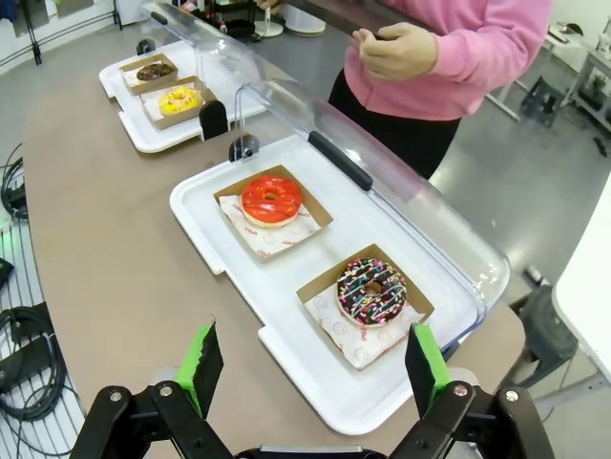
1. Give a pixel on a sprinkled donut, and its distance along the optical axis in m. If it isn't there, say "skip".
column 371, row 290, 0.45m
